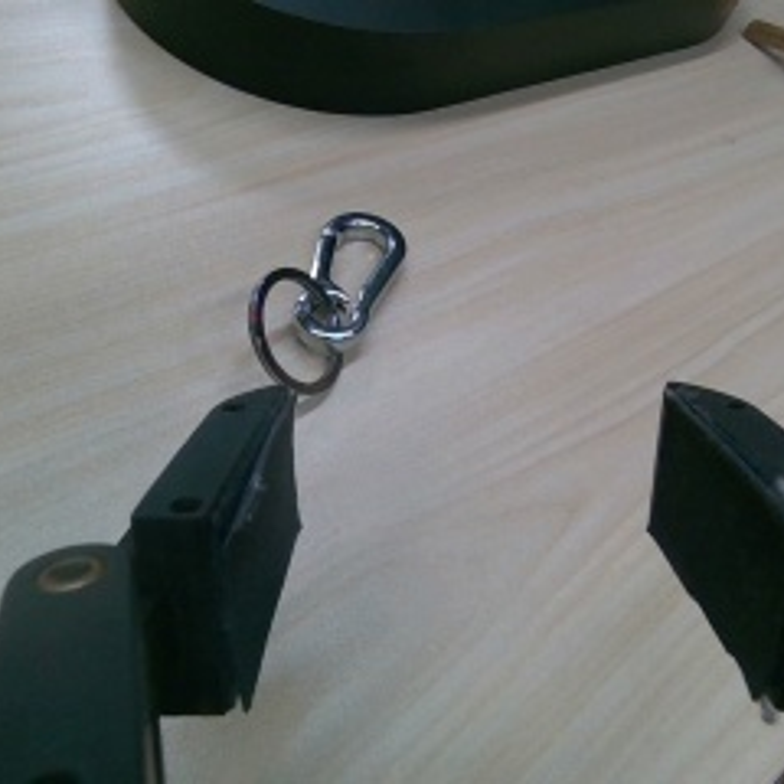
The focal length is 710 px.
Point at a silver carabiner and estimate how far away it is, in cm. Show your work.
Location: (334, 325)
Endpoints: (314, 266), (376, 296)
Apparent span = √((376 - 314)² + (296 - 266)²) = 69 px
Real span ≈ 1.8 cm
Depth = focal length · real span / apparent span = 710 · 1.8 / 69 = 18.5 cm
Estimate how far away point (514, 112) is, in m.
0.247
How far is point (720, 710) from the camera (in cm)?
15.3
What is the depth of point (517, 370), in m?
0.188
